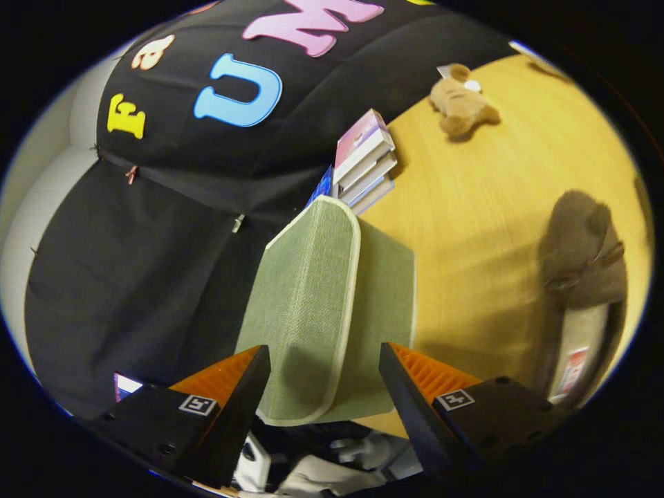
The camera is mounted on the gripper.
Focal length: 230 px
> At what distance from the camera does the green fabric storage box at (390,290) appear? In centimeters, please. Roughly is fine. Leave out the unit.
26
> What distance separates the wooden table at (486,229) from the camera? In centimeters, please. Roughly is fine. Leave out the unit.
24
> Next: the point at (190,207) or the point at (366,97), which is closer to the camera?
point at (366,97)
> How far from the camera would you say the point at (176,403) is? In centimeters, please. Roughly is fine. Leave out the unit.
5
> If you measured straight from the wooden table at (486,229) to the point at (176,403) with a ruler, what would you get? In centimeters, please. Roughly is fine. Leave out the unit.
33
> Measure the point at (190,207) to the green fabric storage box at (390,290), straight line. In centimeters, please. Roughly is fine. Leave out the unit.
111
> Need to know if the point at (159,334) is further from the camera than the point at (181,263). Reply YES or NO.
NO
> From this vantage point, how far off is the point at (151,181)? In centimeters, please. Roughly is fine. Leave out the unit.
89
